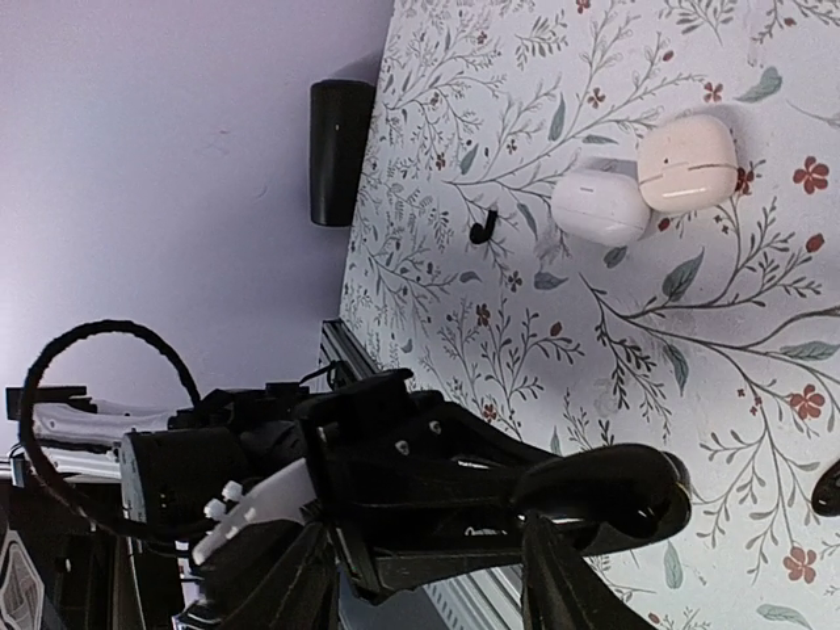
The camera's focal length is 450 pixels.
How far up or down in the gripper frame must the TCP shift to be aligned with the charging case at (687,156)? Reply in plain English.
Answer: Jog 7.8 cm up.
Could you tell me how far to the left or right the charging case at (687,156) is from the fingers? Reply in plain English.
Answer: 11.9 cm to the right to line up with the charging case at (687,156).
Report the depth value at the charging case at (687,156). Reply in plain English.
Answer: 17.0 cm, roughly.
